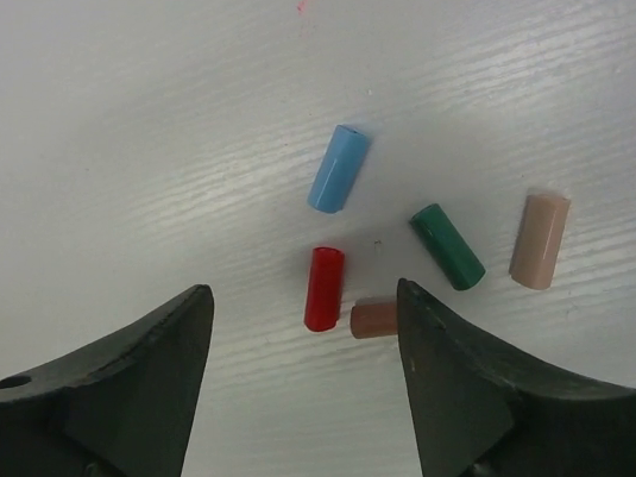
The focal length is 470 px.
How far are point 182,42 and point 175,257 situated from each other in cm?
8.6

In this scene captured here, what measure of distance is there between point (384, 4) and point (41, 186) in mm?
165

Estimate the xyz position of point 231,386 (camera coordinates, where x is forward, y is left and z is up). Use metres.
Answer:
(0.203, 0.038, -0.064)

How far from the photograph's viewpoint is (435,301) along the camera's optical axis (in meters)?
0.12

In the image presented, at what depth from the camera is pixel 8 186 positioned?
0.21 metres

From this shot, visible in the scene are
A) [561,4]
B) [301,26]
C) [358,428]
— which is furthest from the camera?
[358,428]

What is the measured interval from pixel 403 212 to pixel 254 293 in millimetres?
68

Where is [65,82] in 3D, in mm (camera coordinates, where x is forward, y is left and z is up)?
(194, 106, 65)

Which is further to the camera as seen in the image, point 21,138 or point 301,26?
point 21,138

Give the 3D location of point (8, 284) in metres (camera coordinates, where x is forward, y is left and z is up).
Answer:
(0.225, 0.149, -0.022)

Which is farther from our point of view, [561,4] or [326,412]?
[326,412]

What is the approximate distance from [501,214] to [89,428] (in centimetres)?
13.8

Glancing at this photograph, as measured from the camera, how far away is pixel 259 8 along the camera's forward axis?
6.60 inches

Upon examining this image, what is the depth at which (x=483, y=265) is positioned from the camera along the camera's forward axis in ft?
0.54

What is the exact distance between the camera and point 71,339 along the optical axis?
0.727ft

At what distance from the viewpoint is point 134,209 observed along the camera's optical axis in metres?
0.20

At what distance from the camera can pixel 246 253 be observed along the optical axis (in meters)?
0.19

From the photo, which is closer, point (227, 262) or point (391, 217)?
point (391, 217)

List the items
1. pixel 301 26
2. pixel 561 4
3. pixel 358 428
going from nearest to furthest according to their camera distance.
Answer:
1. pixel 561 4
2. pixel 301 26
3. pixel 358 428

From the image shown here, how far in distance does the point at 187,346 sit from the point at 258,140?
0.282 feet

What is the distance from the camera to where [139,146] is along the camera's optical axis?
19.1cm

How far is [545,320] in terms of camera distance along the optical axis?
0.16 m
